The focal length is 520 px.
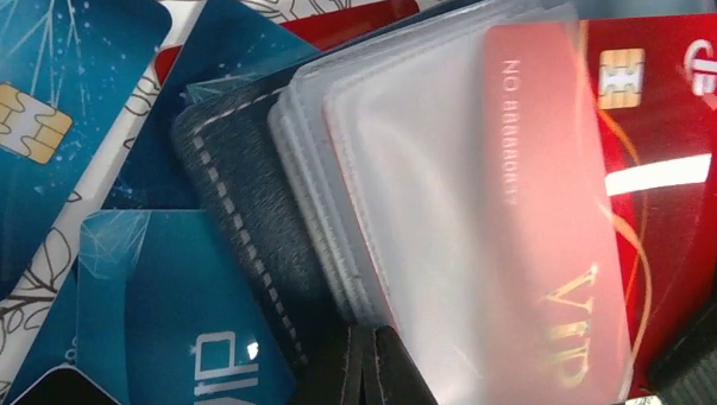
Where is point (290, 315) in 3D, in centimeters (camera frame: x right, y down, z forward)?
(-1.2, 2.0, 9.1)

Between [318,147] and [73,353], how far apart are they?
0.168ft

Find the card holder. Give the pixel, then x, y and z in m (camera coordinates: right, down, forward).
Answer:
[241, 206], at (-0.019, 0.000, 0.084)

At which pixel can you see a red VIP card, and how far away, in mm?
(668,158), 101 mm

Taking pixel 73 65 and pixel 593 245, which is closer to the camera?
pixel 73 65

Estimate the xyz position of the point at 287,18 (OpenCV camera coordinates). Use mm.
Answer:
(-13, -34, 92)

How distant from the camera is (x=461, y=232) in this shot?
3.73 inches

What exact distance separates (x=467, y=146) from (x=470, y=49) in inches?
0.67

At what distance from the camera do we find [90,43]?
0.258ft

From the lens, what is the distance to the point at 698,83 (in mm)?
96

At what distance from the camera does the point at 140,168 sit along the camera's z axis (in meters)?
0.084

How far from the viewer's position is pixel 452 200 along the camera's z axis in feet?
0.303

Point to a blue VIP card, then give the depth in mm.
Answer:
(169, 349), 89 mm

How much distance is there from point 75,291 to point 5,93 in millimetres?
32

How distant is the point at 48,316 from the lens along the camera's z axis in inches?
3.20

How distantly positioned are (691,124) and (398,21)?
0.060 meters

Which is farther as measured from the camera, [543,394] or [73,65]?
[543,394]

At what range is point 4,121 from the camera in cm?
7.5

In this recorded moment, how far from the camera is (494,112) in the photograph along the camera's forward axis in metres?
0.091
